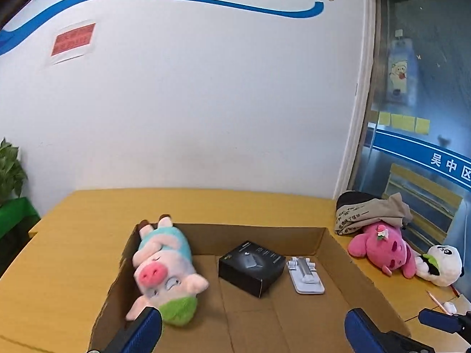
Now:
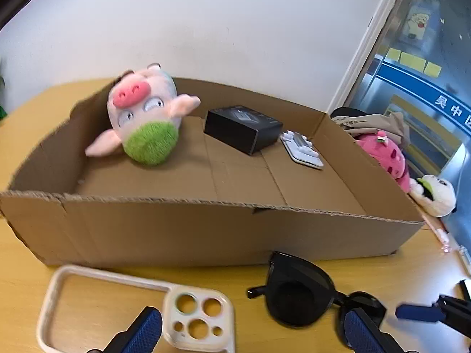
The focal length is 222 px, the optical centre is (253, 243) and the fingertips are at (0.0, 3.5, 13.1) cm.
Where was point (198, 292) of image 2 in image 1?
out of view
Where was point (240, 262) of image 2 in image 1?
out of view
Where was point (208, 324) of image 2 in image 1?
out of view
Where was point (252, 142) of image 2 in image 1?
[259, 290]
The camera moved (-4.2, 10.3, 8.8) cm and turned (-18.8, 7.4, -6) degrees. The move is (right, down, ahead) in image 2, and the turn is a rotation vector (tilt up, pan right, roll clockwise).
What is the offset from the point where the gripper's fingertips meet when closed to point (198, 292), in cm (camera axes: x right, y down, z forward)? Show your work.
Match in image 1: out of view, so can't triangulate
Depth by eye ≈ 15.7 cm
Right of the camera ≈ -4.0 cm
Down from the camera ≈ 3.6 cm
From the fingertips = (right, down, depth) − fingertips = (-4.0, 3.6, 15.7) − (0.0, 3.5, 13.1) = (-4.0, 0.1, 2.6) cm
Is that point where the fingertips would close? no
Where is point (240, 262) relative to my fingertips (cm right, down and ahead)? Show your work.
Match in image 1: out of view, so can't triangulate
Depth by eye ≈ 18.8 cm
Right of the camera = (x − centre x) × depth ÷ focal length = (240 − 253) × 18.8 ÷ 222 = -1.1 cm
Down from the camera = (y − centre y) × depth ÷ focal length = (262 − 243) × 18.8 ÷ 222 = 1.6 cm
From the fingertips = (right, down, depth) − fingertips = (-1.1, 1.6, 18.8) − (0.0, 3.5, 13.1) = (-1.1, -1.9, 5.7) cm
Is that point where the fingertips would close? no
